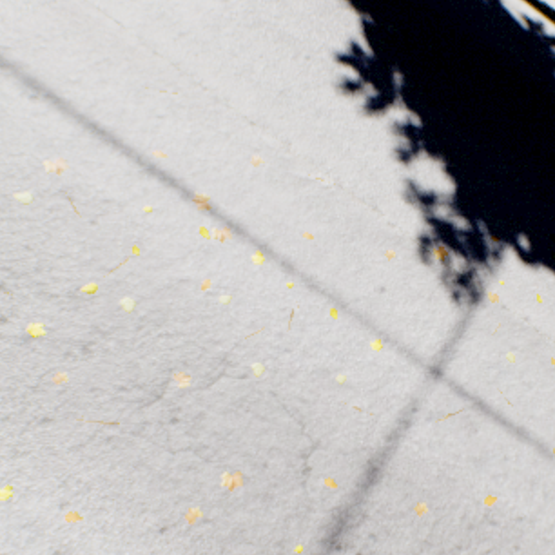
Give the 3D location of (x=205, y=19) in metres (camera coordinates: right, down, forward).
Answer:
(-0.58, -2.27, 5.81)

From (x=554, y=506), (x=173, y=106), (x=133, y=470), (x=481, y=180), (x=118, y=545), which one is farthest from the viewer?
(x=481, y=180)

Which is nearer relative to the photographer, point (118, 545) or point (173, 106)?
point (118, 545)

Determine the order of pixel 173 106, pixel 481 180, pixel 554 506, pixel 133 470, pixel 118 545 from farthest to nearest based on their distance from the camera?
pixel 481 180 → pixel 173 106 → pixel 554 506 → pixel 133 470 → pixel 118 545

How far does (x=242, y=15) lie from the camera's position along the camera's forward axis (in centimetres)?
596

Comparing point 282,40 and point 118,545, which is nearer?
point 118,545

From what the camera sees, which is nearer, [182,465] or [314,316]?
[182,465]

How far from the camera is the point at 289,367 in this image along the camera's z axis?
13.6 ft

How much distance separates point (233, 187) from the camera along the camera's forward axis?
488 centimetres

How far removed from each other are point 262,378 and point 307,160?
207cm

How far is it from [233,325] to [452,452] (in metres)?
1.87

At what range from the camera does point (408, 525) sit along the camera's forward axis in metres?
3.71

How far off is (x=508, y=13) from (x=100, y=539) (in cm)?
719

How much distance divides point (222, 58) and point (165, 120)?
937mm

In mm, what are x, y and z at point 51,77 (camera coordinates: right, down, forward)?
(-1667, -1475, 5045)

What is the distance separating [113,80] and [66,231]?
1487mm

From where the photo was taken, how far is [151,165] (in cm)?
481

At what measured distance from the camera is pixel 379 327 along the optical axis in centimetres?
449

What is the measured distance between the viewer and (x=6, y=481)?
3.43 meters

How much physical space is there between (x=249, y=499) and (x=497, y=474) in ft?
6.19

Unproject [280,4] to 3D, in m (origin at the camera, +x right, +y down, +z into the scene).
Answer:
(0.09, -2.61, 6.18)

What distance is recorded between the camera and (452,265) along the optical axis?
16.4 feet

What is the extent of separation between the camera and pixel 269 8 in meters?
6.11
